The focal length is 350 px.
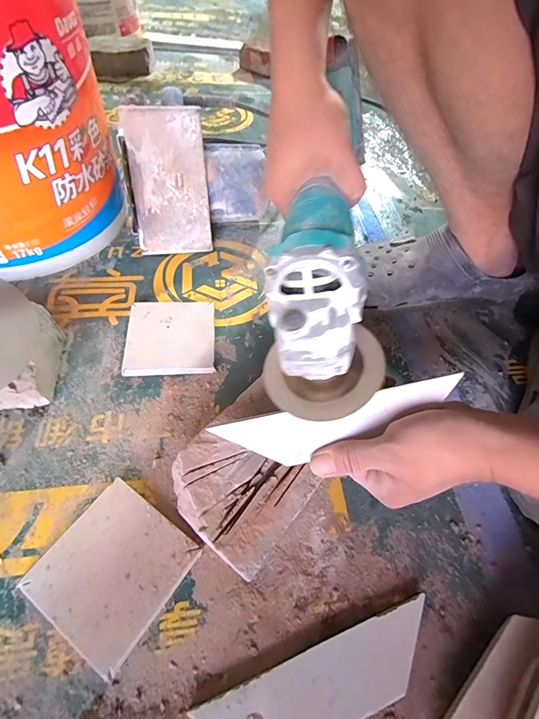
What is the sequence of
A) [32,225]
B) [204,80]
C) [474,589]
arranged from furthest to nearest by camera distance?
[204,80] → [32,225] → [474,589]

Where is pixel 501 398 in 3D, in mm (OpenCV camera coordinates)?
(261, 43, 396)

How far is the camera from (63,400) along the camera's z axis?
1.197 ft

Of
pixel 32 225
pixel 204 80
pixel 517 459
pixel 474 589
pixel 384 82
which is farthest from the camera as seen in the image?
pixel 204 80

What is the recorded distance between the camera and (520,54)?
0.20 meters

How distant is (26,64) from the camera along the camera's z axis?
318mm

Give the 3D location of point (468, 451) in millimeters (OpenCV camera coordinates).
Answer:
(133, 62, 237)

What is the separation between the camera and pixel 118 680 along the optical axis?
0.25 metres

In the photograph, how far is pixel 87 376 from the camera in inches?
14.99

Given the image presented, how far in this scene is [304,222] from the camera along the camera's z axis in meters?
0.27

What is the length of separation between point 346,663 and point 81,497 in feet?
0.81

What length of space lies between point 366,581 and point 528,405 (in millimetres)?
242

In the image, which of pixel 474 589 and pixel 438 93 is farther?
pixel 474 589

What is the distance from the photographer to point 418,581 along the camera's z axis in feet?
0.96

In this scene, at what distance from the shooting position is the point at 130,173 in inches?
17.84

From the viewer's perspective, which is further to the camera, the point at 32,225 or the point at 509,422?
the point at 32,225

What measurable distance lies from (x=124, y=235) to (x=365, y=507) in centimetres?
47.8

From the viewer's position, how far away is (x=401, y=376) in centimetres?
40.4

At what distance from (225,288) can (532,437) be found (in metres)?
0.36

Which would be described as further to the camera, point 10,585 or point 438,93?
point 10,585

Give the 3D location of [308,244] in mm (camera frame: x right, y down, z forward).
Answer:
(27, -80, 244)

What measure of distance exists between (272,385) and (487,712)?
0.27 meters

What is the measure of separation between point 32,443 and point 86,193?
29.9 cm
